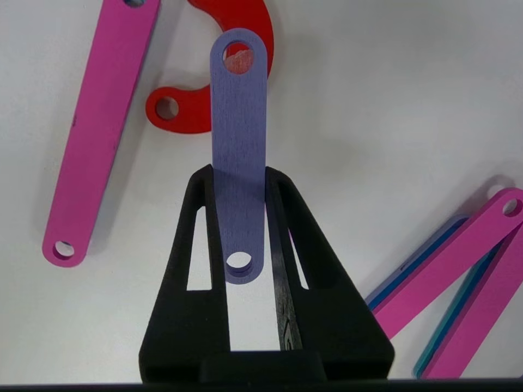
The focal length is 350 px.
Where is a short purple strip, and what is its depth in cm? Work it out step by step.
Pixel: (238, 136)
Endpoints: (238, 28), (238, 284)
Span in pixels = 284 - 28 = 256 px
Actual span ≈ 8.9 cm
Depth = focal length × actual span / span in pixels = 350 × 8.9 / 256 = 12.2 cm
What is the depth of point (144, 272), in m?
0.180
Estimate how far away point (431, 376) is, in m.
0.204
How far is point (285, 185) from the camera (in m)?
0.117
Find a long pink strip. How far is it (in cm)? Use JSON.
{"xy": [99, 125], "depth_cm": 14.6}
